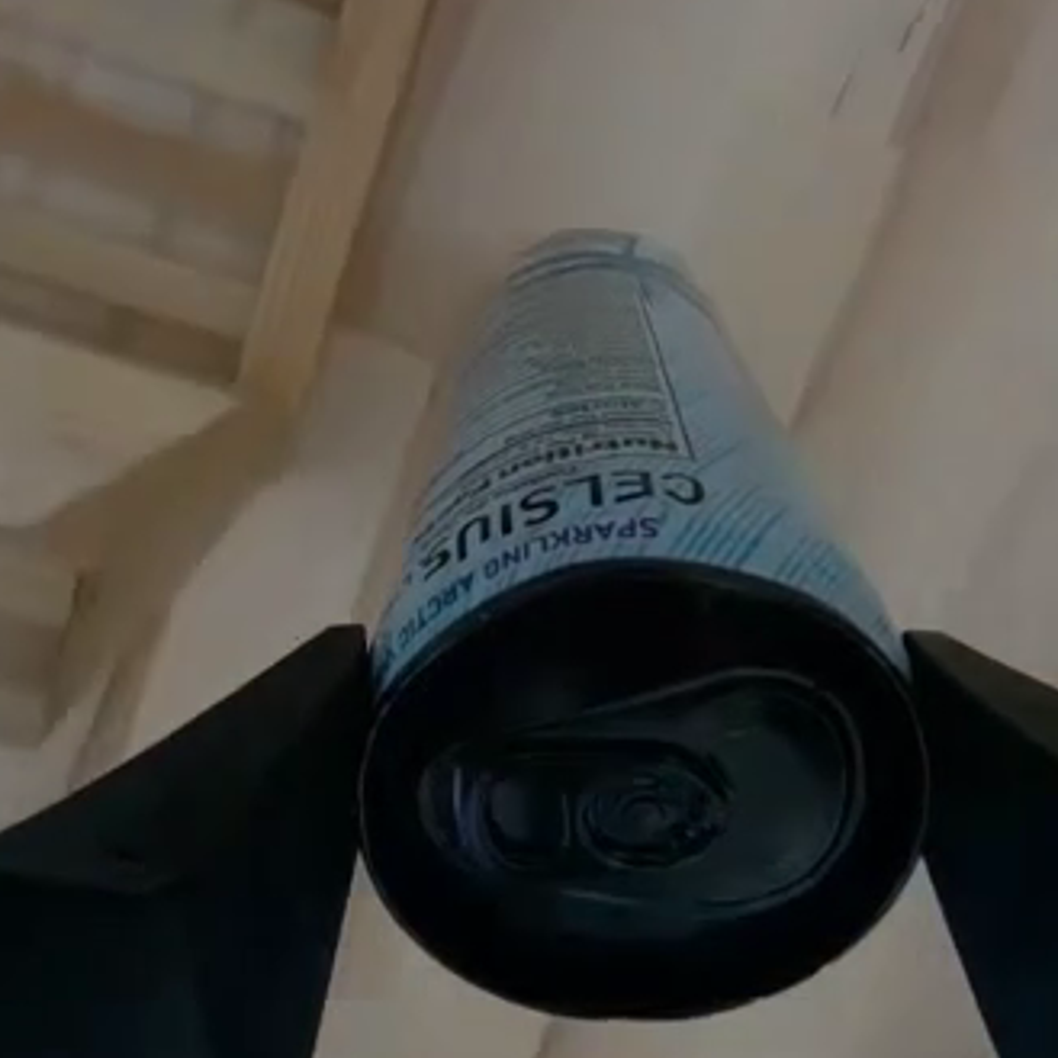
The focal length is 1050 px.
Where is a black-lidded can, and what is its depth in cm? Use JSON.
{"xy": [644, 802], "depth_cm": 10.0}
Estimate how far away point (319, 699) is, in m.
0.084
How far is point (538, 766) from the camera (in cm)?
9.9
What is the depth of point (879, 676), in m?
0.096
